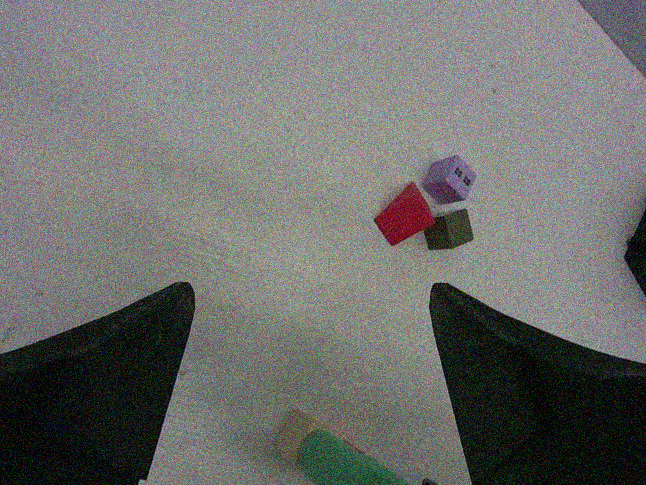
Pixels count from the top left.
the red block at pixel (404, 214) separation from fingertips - 19.3 centimetres
